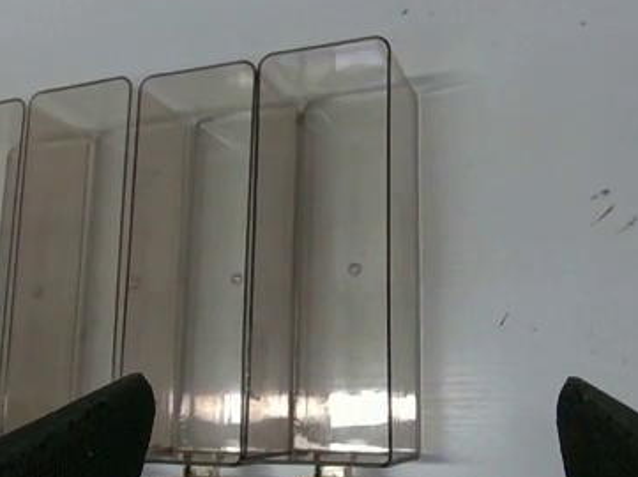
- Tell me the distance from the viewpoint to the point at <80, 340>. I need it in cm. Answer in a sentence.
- Relative to the camera, the point at <80, 340> sits at a depth of 48.0 cm.
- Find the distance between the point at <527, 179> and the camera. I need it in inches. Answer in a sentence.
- Measured from the camera, the point at <527, 179> is 15.4 in away.
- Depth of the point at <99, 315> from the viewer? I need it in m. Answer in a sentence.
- The depth of the point at <99, 315> is 0.479 m.
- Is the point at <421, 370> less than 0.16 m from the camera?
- no
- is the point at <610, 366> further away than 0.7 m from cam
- no
